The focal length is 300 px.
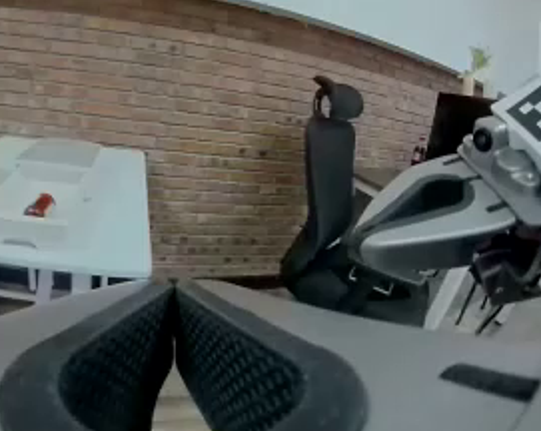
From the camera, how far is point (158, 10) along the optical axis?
0.944 m

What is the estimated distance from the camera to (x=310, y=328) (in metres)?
0.081

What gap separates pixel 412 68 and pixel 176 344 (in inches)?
80.45

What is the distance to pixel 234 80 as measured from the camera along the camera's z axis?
1.237m

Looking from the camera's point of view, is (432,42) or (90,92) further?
(432,42)

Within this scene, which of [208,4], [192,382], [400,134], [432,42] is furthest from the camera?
[400,134]

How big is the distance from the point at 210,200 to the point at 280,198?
0.388 m

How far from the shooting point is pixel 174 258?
61.01 inches

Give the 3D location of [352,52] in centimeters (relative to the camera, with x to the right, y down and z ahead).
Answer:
(46.8, -80.3, 145.9)

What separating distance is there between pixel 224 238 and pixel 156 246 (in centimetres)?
35.7

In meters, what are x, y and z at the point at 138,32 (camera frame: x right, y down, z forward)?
(-0.488, -0.711, 0.950)

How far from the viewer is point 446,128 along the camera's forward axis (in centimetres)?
143.1

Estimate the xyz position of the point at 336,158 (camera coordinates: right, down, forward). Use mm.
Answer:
(270, -220, 1251)

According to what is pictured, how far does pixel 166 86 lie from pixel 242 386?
124.6 centimetres

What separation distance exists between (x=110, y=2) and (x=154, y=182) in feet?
2.662

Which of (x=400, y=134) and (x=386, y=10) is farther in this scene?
(x=400, y=134)

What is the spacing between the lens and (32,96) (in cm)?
86.8

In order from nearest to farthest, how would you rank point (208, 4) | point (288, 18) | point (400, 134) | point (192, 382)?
1. point (192, 382)
2. point (208, 4)
3. point (288, 18)
4. point (400, 134)

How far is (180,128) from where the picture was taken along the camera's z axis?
48.28 inches

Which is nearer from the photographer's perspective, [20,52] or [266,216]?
[20,52]

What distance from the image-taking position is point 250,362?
7.6 cm

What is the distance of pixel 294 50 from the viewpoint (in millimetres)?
1305

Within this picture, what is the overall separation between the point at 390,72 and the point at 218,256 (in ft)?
4.600
